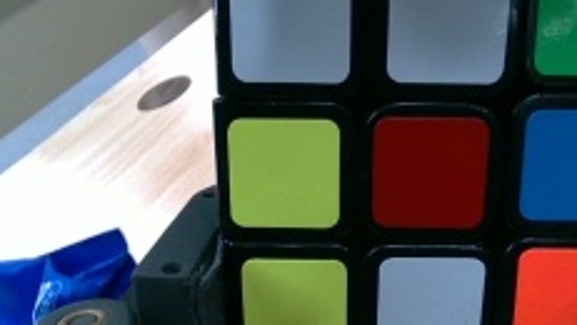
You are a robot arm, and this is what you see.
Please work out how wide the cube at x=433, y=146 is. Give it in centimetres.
1.6 centimetres
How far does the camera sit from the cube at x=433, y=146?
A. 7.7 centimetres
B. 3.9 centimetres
A
